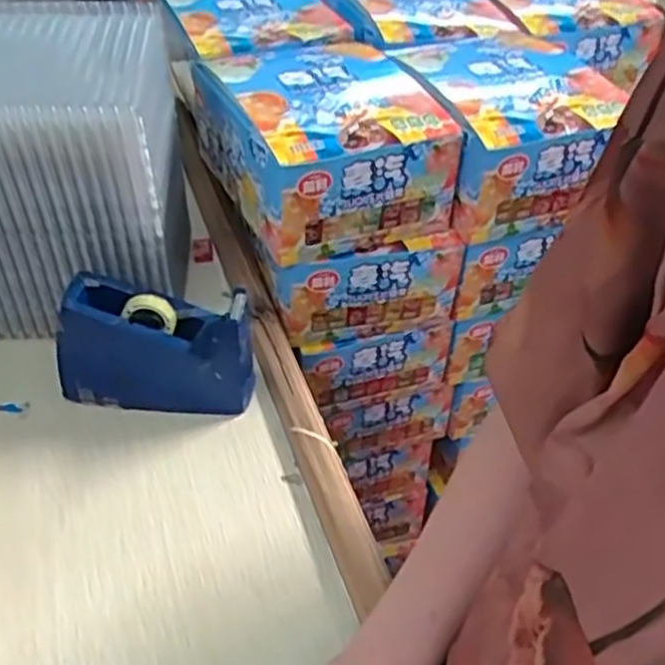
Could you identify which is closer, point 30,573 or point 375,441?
point 30,573

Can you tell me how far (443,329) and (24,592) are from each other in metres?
0.409

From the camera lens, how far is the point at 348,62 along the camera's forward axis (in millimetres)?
653

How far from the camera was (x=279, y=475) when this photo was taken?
526mm

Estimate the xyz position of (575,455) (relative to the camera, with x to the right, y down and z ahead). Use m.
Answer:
(0.093, 0.048, 0.292)

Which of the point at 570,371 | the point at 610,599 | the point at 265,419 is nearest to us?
the point at 610,599

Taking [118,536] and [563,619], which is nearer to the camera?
[563,619]

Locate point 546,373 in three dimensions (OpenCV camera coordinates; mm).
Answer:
(93, 18, 331)

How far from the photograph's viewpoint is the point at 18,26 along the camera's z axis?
579 millimetres

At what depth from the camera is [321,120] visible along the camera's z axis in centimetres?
57.6

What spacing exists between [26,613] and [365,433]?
15.40 inches

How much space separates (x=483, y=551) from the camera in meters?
0.382

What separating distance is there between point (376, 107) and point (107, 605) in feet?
1.311

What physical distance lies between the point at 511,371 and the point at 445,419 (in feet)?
1.493

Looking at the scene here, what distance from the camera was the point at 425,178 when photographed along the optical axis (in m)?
0.599

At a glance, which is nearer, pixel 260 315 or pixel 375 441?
pixel 260 315

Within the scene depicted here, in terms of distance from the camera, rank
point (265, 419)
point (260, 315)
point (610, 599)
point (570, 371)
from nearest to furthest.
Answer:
point (610, 599)
point (570, 371)
point (265, 419)
point (260, 315)

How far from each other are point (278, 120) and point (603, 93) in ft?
0.869

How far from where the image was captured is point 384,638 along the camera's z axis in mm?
380

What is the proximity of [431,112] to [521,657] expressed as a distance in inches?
17.02

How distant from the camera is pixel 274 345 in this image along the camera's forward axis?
0.608 m

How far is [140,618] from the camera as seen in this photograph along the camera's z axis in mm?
441

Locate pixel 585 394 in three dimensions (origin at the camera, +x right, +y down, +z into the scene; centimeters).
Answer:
(10.6, 2.6, 32.1)
